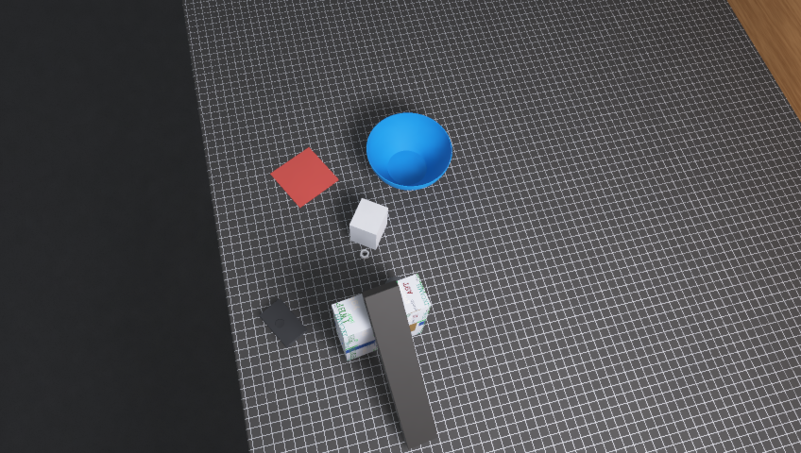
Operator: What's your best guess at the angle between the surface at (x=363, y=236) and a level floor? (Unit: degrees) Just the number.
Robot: 90
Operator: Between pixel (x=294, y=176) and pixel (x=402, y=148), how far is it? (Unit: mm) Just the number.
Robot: 185
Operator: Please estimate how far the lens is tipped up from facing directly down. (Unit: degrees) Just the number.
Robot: 24
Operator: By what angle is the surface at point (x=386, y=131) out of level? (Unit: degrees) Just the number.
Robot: 64
